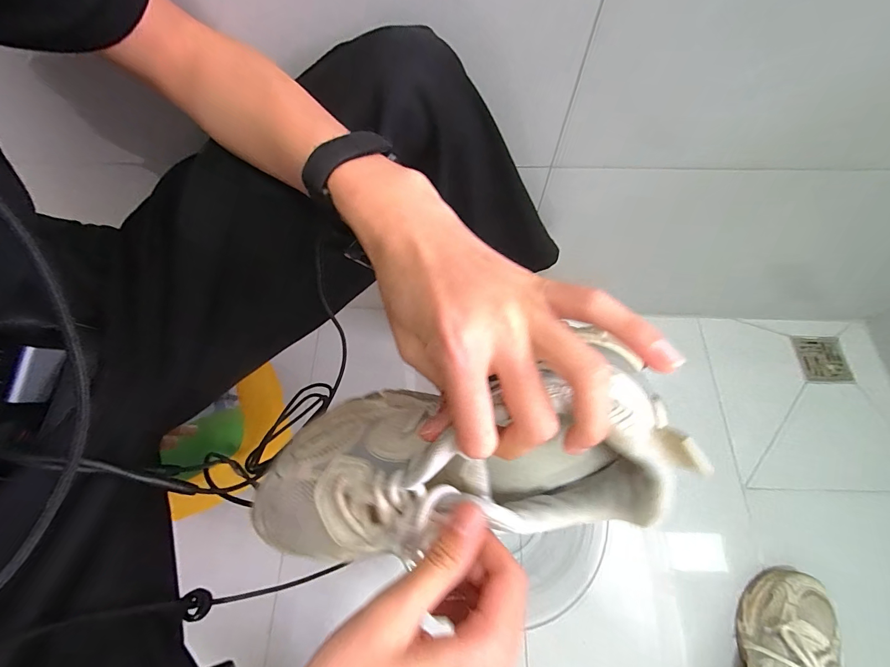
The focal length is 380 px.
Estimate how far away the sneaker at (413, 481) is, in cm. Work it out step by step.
Opposite edges: (250, 516), (699, 447)
True size across the line of sight ≈ 27.4 cm
Size in pixels = √((699 - 250)² + (516 - 447)²) = 454 px
Depth = focal length · true size / size in pixels = 380 · 27.4 / 454 = 22.9 cm
